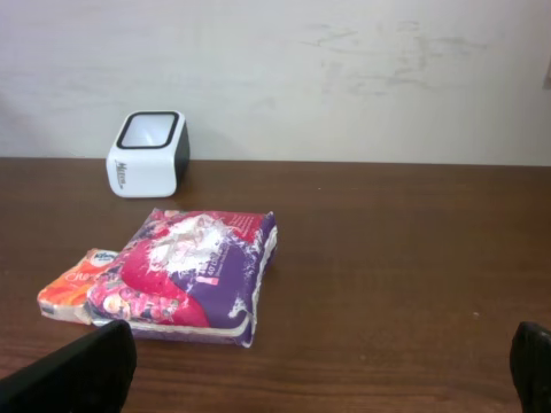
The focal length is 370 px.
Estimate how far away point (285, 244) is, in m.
0.421
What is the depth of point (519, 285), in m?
0.364
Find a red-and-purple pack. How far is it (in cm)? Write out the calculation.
Location: (179, 282)
Edges: (110, 266), (260, 279)
Size in the image = √((260 − 110)² + (279 − 266)²) = 151 px
Actual size ≈ 11.9 cm
Depth = focal length × actual size ÷ size in the image = 370 × 11.9 ÷ 151 = 29.2 cm
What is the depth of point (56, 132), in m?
0.615
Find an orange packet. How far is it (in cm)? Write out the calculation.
Location: (62, 297)
Edges: (60, 319), (83, 257)
Size in the image = √((83 − 60)² + (319 − 257)²) = 66 px
Actual size ≈ 5.8 cm
Depth = focal length × actual size ÷ size in the image = 370 × 5.8 ÷ 66 = 32.5 cm
